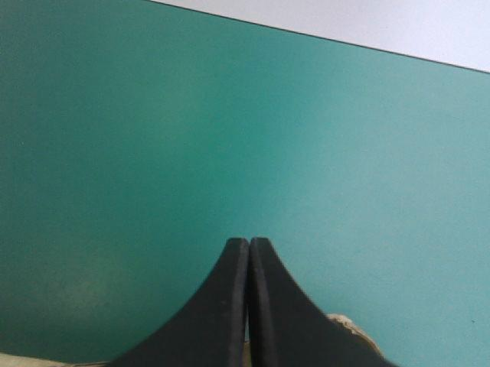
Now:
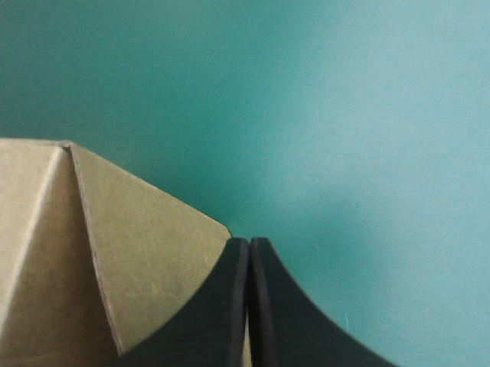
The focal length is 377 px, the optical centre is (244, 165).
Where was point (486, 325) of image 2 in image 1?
out of view
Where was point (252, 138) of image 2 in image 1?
hidden
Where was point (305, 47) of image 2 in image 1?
[286, 214]
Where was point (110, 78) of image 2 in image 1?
[112, 233]
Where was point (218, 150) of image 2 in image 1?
hidden
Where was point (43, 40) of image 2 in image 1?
[55, 196]
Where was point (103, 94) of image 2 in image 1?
[104, 247]
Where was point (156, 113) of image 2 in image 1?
[152, 268]
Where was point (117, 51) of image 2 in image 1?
[121, 209]
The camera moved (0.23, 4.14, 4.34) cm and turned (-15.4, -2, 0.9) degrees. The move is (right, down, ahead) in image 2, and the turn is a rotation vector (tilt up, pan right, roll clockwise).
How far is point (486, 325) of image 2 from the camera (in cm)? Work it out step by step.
In image 1: out of view, so can't triangulate
Depth by eye ≈ 24.0 cm
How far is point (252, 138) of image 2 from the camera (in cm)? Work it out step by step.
In image 1: hidden, so can't triangulate
Depth by eye ≈ 28.7 cm
